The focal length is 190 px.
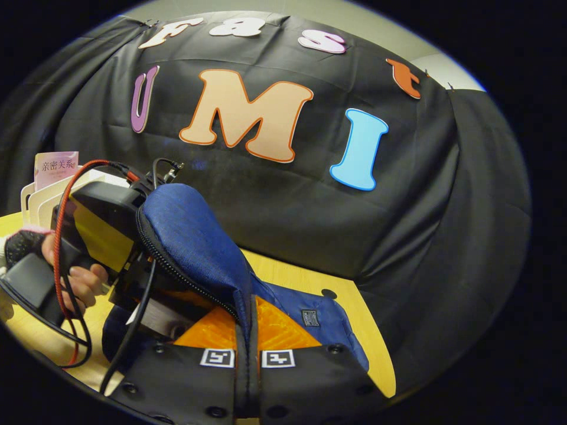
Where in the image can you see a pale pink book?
[55, 167]

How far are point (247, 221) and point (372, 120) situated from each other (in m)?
0.590

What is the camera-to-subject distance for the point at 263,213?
1.992ft

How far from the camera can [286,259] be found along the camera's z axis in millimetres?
650

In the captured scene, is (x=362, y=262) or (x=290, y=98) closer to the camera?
(x=290, y=98)

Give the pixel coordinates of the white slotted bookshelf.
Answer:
(39, 204)

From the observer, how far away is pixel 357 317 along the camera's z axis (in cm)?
43.9

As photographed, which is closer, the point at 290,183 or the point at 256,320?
the point at 256,320

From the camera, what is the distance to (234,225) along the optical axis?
615 mm

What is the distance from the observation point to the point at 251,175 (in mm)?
573

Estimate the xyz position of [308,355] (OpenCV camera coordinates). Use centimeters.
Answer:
(1.5, 7.2, 6.1)

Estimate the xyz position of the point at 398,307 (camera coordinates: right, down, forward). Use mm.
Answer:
(576, 489, 672)

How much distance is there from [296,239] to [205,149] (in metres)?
0.451

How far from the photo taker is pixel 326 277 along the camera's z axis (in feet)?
2.103

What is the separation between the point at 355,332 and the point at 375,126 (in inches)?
27.58

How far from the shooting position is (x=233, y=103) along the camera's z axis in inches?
18.95

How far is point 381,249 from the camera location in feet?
2.142

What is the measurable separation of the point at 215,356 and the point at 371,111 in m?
0.735

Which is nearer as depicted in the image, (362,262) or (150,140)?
(150,140)
